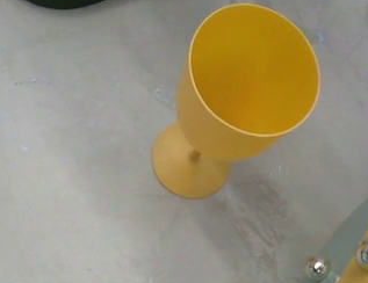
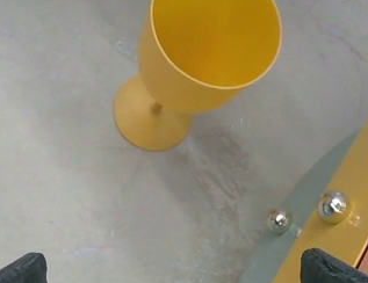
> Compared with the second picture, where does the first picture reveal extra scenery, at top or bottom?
Top
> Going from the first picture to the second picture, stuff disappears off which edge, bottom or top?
Top
